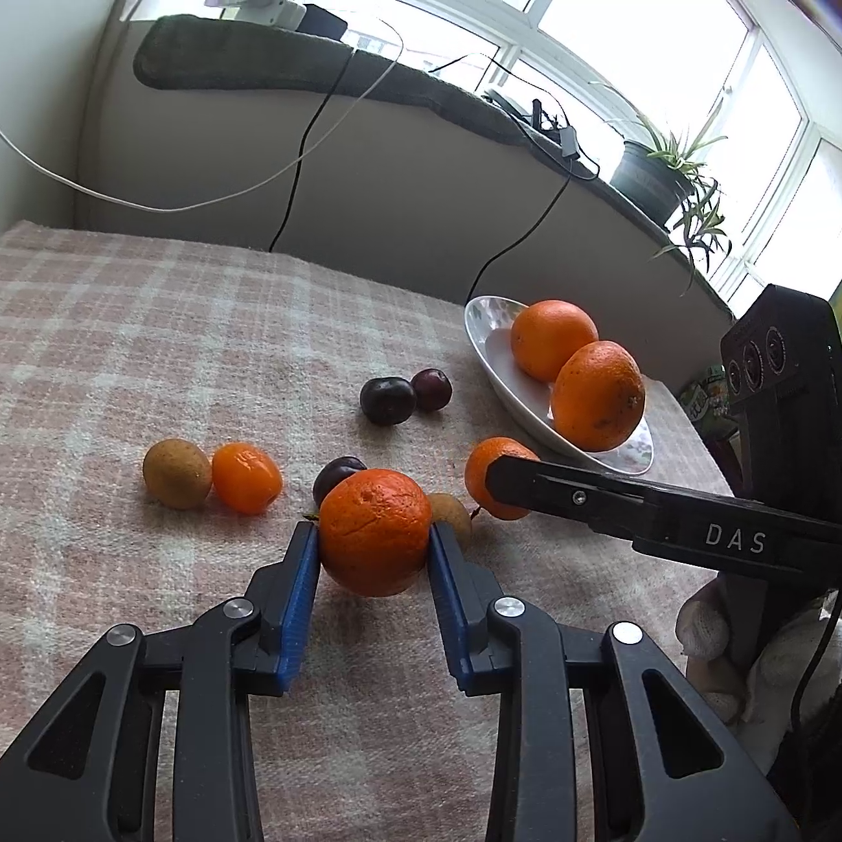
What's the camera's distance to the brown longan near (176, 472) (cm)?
12.4 centimeters.

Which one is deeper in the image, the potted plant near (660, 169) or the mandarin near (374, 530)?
The potted plant.

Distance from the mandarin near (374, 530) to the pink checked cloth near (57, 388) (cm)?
15.6 centimeters.

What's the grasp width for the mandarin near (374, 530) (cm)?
3.2 centimeters.

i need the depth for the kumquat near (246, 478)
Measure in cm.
13.7 centimeters.

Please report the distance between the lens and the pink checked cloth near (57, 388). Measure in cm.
13.9 centimeters.

